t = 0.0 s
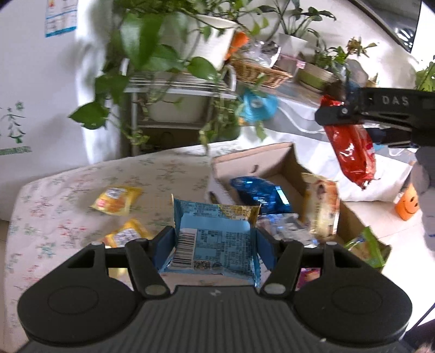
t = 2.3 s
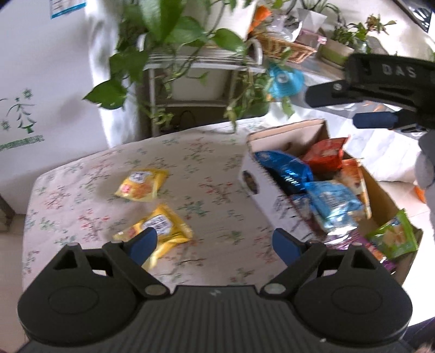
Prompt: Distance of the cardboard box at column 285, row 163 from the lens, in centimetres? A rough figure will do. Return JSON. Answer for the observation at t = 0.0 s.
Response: {"estimate_cm": 41}

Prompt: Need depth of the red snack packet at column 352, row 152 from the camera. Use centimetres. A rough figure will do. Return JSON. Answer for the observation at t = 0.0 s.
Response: {"estimate_cm": 16}

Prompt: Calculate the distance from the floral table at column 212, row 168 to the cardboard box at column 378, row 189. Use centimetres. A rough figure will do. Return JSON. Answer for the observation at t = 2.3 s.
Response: {"estimate_cm": 30}

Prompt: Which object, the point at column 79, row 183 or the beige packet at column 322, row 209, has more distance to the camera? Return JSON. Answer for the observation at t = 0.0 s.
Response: {"estimate": "point at column 79, row 183"}

